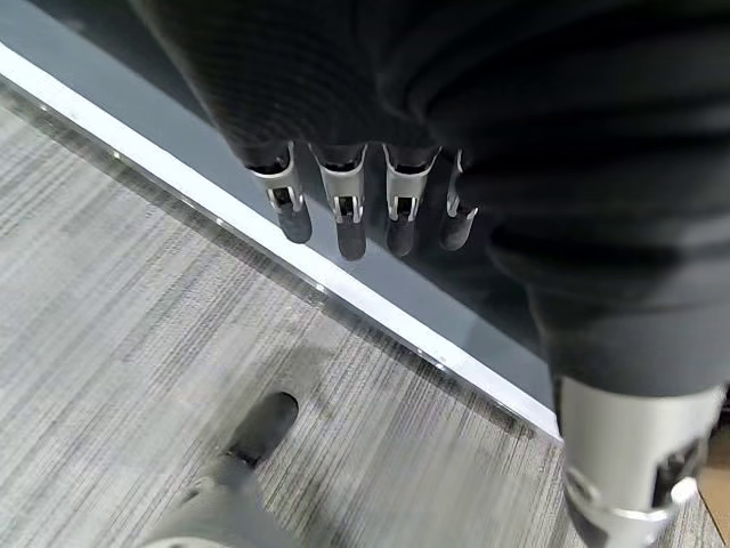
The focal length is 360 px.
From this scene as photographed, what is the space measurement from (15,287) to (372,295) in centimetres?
48.1

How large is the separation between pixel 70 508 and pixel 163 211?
41.3 centimetres

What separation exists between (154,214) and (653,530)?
621mm

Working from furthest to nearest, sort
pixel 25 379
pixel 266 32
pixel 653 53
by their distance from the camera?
pixel 25 379 → pixel 266 32 → pixel 653 53

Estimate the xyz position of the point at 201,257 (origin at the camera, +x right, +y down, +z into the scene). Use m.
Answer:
(-0.258, -0.056, 0.537)

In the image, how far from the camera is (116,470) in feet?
1.546

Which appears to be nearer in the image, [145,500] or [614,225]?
[614,225]

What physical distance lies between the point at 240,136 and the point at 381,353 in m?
0.499

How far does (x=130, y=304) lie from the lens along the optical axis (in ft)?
1.660

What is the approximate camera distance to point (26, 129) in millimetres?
510

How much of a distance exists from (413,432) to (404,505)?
0.102 meters

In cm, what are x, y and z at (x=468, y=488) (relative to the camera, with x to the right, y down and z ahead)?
(14.4, 29.3, 54.3)

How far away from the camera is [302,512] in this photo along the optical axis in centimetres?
50.1

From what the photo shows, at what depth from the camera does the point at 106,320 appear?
497 millimetres

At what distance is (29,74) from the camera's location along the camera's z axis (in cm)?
45.6

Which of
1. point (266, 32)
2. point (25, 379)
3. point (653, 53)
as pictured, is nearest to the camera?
point (653, 53)

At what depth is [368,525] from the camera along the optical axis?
513mm

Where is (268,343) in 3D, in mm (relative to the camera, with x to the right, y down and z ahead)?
(-157, 73, 537)

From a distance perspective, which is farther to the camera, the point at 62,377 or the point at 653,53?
the point at 62,377

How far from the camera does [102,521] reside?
0.458 meters

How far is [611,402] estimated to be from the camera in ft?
0.206

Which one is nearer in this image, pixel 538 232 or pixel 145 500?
pixel 538 232
